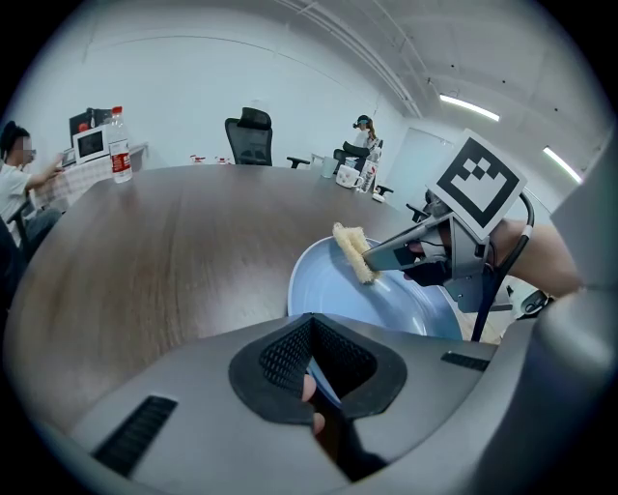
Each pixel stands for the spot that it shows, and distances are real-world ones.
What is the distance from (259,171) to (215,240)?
446mm

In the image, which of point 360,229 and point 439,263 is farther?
point 360,229

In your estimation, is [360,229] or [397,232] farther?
[397,232]

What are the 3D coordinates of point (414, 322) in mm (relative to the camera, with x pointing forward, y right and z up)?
(169, 152, -114)

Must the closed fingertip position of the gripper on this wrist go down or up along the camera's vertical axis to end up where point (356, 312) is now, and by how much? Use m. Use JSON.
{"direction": "down", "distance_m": 0.031}

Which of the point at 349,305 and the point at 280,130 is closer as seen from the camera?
the point at 349,305

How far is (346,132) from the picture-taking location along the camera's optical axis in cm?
280.5

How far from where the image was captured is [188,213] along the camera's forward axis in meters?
0.227

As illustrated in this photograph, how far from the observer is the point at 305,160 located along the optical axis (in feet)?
4.651

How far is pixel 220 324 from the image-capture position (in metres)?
0.118

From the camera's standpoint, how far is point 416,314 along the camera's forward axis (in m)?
0.179

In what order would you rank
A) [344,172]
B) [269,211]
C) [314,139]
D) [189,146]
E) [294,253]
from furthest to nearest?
[314,139], [189,146], [344,172], [269,211], [294,253]

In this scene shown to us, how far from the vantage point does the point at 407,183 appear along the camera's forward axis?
367.9 centimetres

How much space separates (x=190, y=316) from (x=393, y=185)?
5034mm

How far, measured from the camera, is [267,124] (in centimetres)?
125.1

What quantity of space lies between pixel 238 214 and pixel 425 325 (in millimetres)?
373

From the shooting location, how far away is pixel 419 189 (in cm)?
350.8

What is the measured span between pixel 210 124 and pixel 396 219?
2.651 meters

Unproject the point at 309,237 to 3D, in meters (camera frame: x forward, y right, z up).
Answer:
(0.268, 0.000, 0.011)

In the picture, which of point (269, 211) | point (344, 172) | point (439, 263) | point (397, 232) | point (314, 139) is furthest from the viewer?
point (314, 139)

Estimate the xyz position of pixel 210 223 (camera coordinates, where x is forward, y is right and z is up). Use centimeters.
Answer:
(22.2, -17.1, 3.4)

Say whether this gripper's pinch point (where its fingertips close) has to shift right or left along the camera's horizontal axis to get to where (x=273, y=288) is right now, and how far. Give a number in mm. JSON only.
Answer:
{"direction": "left", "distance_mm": 50}

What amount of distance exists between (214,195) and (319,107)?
3207mm

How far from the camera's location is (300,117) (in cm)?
220.5

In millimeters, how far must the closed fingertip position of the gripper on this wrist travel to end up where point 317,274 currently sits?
76

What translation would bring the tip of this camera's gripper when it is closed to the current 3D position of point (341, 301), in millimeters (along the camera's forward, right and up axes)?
(60, 31, -17)

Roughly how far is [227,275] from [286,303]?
0.259 feet
